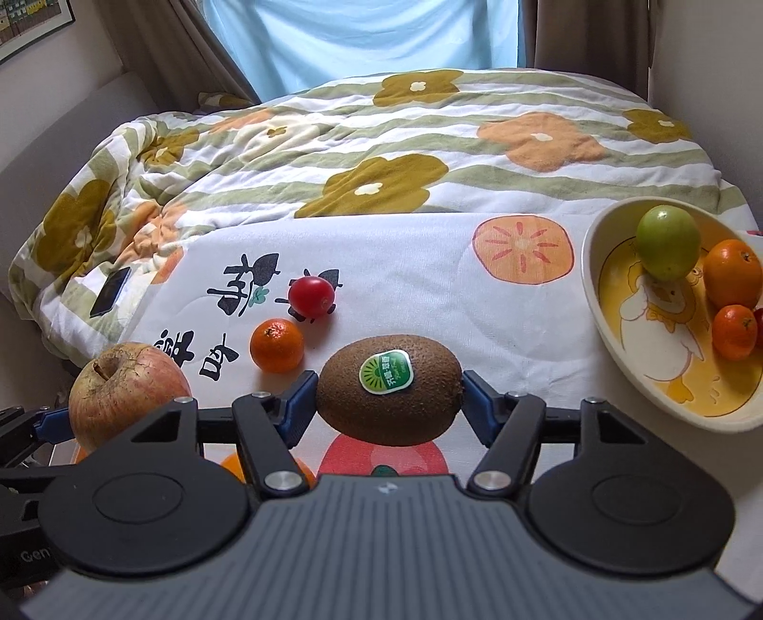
**Question:** Tell me whether the brown kiwi at <389, 405> has to head closer to the camera or farther from the camera to reach the green fruit at <668, 241>.
A. farther
B. closer
**Answer:** A

**Question:** The cream bowl at <591, 286> is staying where it is; to get the brown kiwi at <389, 405> there, must it go farther from the camera or closer to it?
A. farther
B. closer
**Answer:** A

**Question:** Based on the image, is the brown kiwi at <389, 405> less than 0.02 m across?
A. No
B. Yes
**Answer:** A

**Question:** To get the cream bowl at <591, 286> over to the cherry tomato at <312, 296>, would it have to go right or left in the image?
A. left
B. right
**Answer:** A

**Question:** With respect to the cherry tomato at <312, 296>, is the green fruit at <668, 241> on the right or the left as seen in the photo?
A. left
B. right
**Answer:** B

**Question:** From what you can see on screen, is the brown kiwi at <389, 405> up or down from the green fruit at <668, 241>?
A. up
B. down
**Answer:** B

